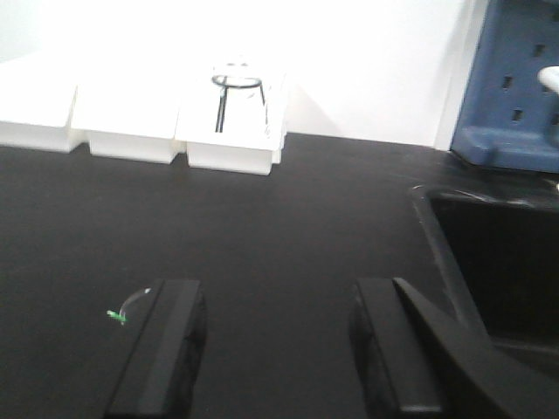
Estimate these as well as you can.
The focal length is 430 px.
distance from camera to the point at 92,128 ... 647 mm
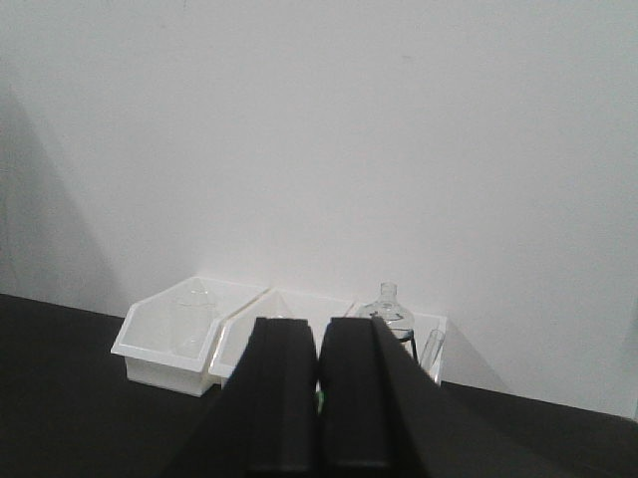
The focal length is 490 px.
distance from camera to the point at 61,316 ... 1007 mm
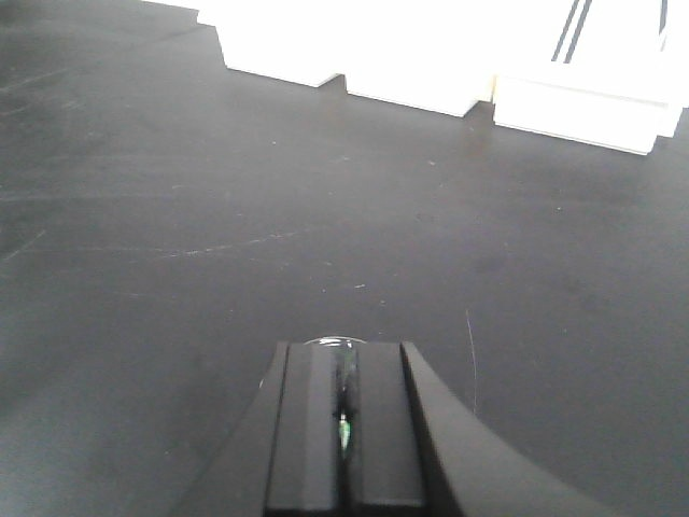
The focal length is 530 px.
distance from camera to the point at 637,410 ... 236 mm
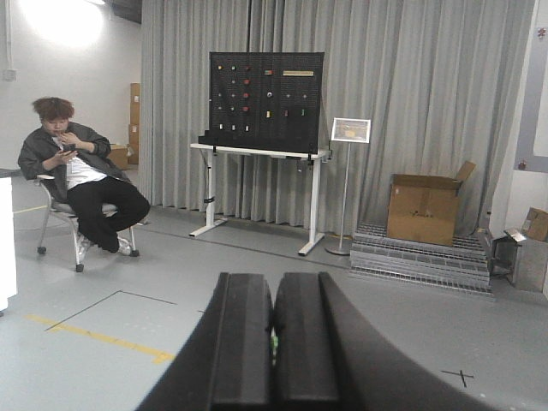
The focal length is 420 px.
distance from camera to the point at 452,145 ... 3598 mm
